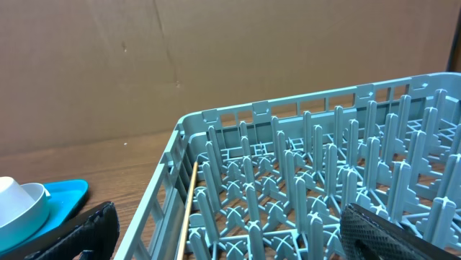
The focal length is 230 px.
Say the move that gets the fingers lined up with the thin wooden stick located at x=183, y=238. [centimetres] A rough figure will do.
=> That's 6cm to the left and 17cm down.
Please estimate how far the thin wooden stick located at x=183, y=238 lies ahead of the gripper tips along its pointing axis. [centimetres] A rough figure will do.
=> Approximately 13cm.
